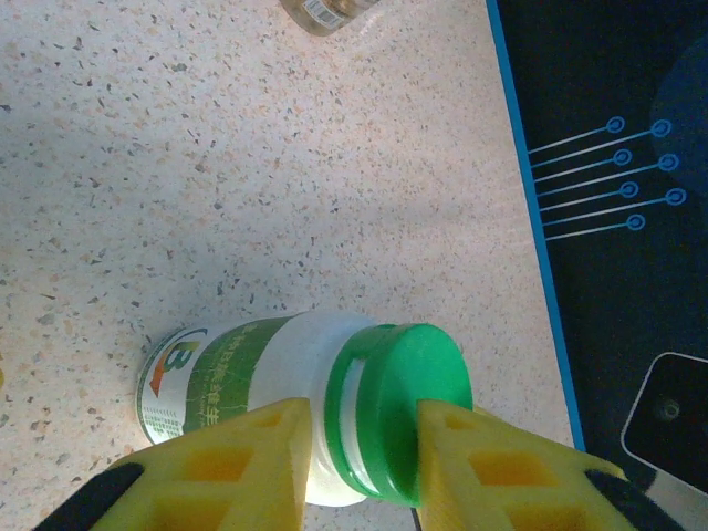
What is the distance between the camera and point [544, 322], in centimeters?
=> 46.3cm.
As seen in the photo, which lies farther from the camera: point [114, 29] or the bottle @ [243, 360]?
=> Point [114, 29].
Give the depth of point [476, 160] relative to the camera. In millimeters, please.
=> 394mm.
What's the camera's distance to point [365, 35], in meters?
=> 0.294m.
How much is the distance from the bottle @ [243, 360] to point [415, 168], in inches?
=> 9.1in.
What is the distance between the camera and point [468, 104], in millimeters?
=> 404mm.
